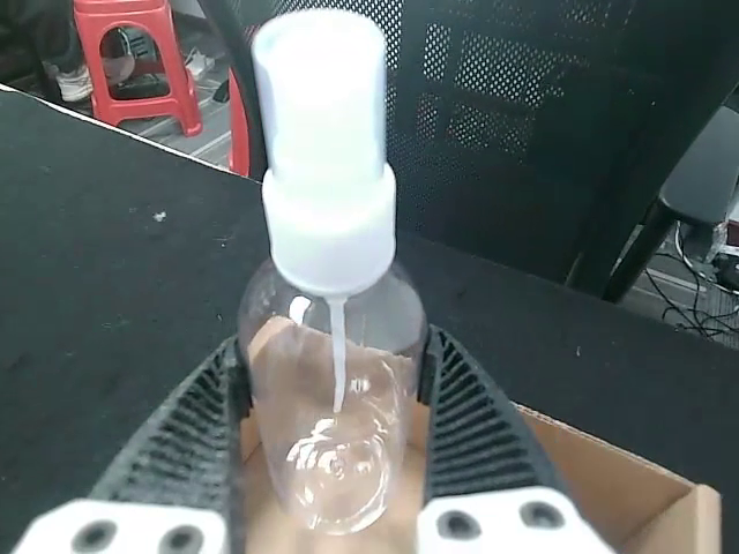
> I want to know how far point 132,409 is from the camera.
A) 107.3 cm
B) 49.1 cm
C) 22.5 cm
C
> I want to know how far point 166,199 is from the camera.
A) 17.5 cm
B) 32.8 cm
B
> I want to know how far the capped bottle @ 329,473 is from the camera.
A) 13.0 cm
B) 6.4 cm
A
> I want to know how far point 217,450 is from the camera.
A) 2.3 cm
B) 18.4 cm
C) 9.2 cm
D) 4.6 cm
C
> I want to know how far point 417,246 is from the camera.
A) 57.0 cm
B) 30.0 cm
B
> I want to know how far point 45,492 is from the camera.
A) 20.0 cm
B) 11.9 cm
A
